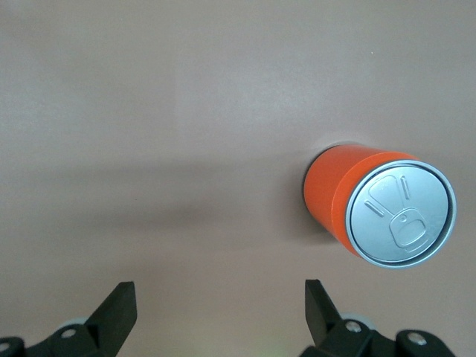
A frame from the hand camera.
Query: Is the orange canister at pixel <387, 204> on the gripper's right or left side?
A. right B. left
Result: A.
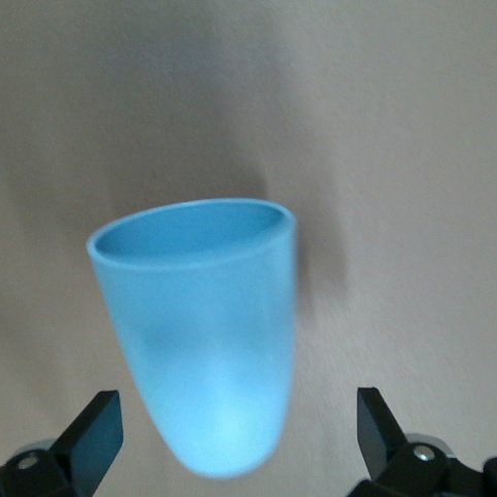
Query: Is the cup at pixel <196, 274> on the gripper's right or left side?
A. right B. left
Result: B.
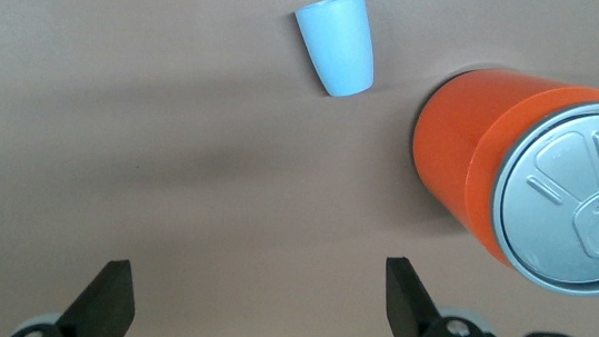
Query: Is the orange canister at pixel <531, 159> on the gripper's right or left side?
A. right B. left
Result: A.
